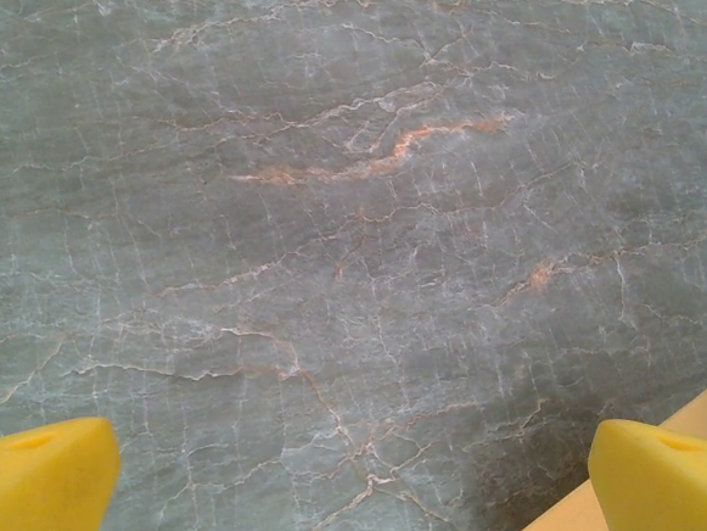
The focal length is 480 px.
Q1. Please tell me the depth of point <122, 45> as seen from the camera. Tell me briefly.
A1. Close to 24.7 centimetres.

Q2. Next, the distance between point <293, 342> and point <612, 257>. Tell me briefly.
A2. approx 21.2 centimetres

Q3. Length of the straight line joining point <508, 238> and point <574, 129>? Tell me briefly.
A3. The distance is about 10.0 centimetres.

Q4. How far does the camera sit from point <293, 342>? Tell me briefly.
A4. Close to 23.9 centimetres.

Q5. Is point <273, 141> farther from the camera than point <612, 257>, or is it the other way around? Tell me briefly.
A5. Point <612, 257>, it's more distant.

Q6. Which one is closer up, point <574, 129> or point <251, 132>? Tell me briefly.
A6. point <251, 132>

